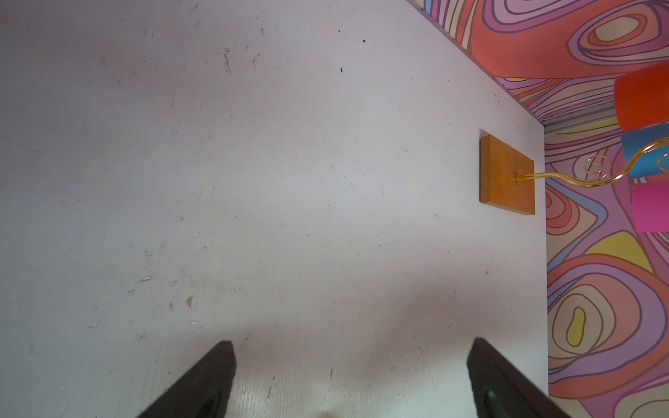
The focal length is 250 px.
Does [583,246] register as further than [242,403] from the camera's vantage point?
Yes

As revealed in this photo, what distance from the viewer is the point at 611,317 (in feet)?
1.851

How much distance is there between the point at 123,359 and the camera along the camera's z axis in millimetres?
189

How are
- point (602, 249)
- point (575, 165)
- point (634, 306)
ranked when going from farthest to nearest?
point (575, 165), point (602, 249), point (634, 306)

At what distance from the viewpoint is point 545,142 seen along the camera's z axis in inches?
28.94

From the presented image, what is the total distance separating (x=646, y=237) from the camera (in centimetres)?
53.7

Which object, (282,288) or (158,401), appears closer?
(158,401)

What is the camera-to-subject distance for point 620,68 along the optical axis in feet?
1.690

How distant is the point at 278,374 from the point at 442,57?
0.497 meters

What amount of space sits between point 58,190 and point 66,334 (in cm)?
8.9

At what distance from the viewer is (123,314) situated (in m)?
0.191

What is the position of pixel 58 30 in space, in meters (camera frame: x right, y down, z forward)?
(-0.187, -0.113, 0.184)

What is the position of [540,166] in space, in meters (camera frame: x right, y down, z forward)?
(0.556, -0.106, 0.655)

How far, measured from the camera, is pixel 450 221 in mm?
415

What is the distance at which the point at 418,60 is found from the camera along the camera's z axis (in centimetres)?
39.6

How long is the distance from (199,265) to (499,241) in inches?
20.93

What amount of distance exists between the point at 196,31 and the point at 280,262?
207 mm

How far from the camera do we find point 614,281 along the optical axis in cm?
56.9

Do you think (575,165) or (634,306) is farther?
(575,165)

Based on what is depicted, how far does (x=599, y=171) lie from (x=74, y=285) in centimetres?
97.5

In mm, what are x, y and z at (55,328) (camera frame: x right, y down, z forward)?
(-179, 73, 174)

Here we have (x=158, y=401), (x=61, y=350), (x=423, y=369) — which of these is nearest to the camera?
(x=158, y=401)

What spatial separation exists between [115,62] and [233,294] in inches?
7.46
